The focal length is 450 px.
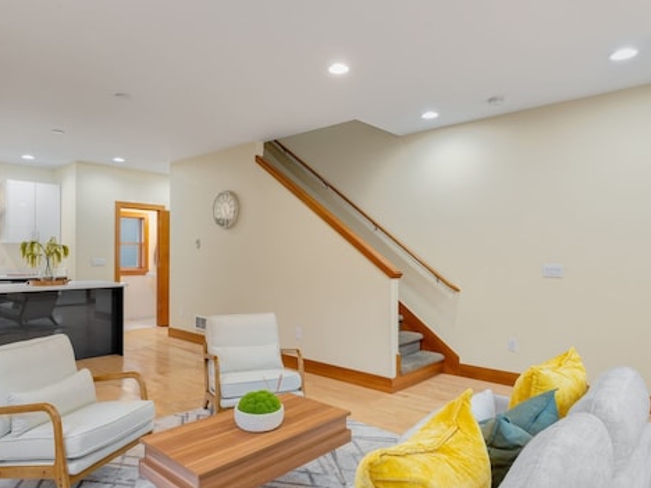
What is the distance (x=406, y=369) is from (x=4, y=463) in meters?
3.37

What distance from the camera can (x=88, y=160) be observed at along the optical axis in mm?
6635

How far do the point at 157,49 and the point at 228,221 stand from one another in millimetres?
2975

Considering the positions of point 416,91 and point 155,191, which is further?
point 155,191

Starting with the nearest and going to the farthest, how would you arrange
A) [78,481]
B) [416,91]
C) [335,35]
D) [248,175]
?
1. [78,481]
2. [335,35]
3. [416,91]
4. [248,175]

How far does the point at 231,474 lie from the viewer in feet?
6.36

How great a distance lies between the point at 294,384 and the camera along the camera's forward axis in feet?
11.0

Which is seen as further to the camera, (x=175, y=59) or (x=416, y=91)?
(x=416, y=91)

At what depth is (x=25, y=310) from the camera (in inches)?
191

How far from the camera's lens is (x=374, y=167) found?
18.4 ft

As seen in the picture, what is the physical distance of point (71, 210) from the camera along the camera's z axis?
22.2ft

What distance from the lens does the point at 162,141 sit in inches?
216

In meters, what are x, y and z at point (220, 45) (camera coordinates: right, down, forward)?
(-0.70, -1.31, 2.98)

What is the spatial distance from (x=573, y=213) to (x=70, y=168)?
6792mm

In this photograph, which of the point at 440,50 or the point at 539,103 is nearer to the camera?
the point at 440,50

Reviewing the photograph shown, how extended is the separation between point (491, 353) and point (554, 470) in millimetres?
3959

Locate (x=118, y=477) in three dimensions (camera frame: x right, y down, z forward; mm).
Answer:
(-1185, 1339, 2506)

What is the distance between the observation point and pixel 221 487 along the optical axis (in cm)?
188

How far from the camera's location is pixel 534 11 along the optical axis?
2.67m

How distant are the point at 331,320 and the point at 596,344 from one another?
2390 millimetres

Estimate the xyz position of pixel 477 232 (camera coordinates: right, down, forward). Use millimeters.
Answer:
(1545, -111, 4764)

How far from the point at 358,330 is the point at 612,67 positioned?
9.85ft

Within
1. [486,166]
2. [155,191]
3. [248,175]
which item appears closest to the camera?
[486,166]
